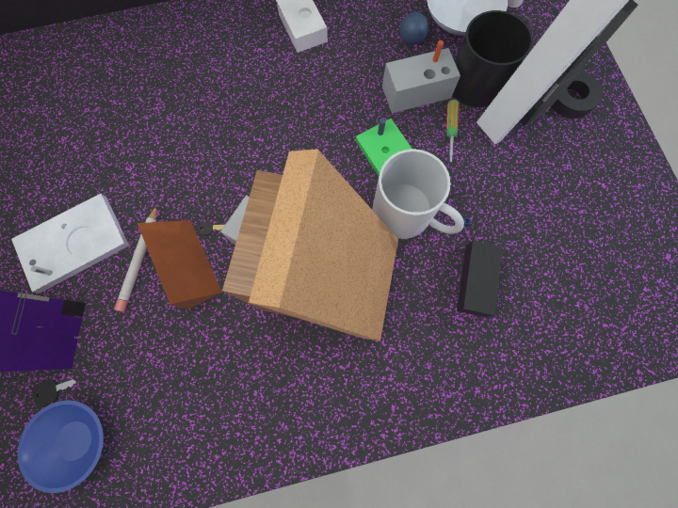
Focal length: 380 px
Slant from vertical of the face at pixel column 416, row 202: 90°
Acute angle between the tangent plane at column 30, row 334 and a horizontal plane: 79°
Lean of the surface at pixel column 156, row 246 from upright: 42°
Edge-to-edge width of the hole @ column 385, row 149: 1.1 centimeters
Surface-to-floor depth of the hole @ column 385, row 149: 0.8 centimeters
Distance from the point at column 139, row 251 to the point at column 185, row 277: 8.3 centimeters
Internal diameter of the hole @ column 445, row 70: 1.3 centimeters
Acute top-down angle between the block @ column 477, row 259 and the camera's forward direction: 14°
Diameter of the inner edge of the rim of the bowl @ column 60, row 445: 8.7 centimeters
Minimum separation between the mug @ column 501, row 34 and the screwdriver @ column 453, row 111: 1.0 centimeters
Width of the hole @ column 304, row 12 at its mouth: 2.0 centimeters
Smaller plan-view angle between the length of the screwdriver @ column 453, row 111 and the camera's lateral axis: 83°
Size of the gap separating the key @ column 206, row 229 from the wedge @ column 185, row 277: 0.5 centimeters
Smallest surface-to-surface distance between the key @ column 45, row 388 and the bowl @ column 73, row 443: 2.0 centimeters
